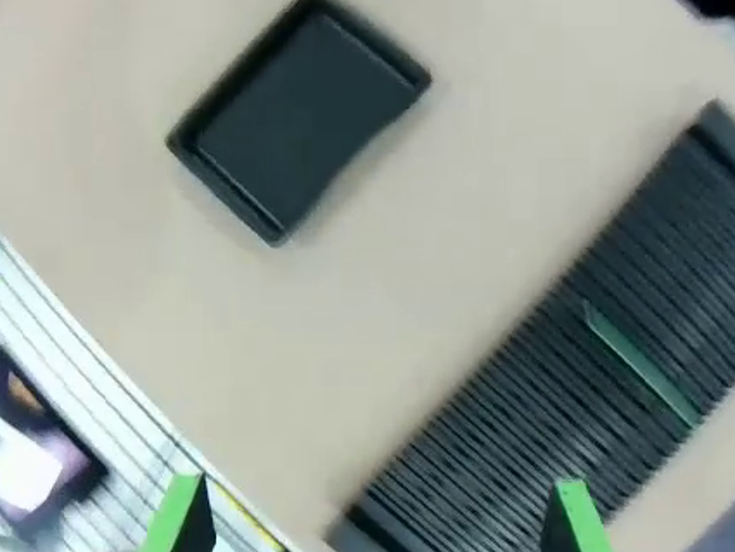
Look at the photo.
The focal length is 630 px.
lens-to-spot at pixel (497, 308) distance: 50.4 centimetres.
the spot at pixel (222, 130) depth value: 52.5 centimetres.
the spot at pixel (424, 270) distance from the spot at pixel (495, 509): 20.9 centimetres.
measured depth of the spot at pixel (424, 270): 51.1 centimetres.
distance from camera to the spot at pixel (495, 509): 48.5 centimetres.
